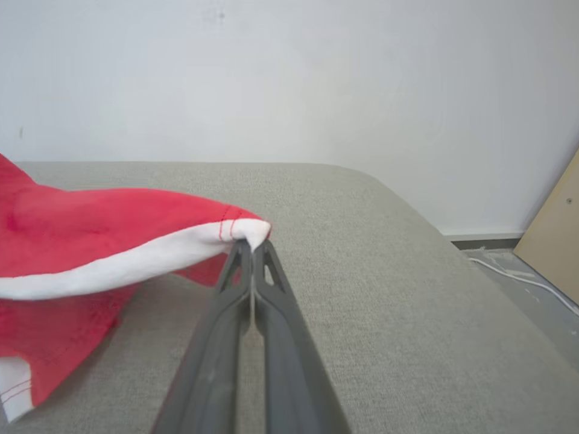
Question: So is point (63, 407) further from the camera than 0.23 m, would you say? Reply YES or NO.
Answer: NO

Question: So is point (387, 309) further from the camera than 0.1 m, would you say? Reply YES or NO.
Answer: YES

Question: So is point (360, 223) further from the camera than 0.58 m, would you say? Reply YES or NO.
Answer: NO

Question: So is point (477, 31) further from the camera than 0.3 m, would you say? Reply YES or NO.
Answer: YES

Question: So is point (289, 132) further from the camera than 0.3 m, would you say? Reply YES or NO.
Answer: YES

